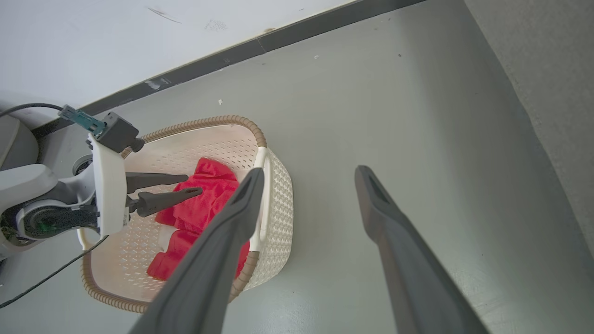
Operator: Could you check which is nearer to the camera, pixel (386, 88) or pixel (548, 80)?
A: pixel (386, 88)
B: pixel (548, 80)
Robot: B
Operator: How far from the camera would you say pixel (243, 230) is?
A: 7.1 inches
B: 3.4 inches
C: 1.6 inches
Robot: B
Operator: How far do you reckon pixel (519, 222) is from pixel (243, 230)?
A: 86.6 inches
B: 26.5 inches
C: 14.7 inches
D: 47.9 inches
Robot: C
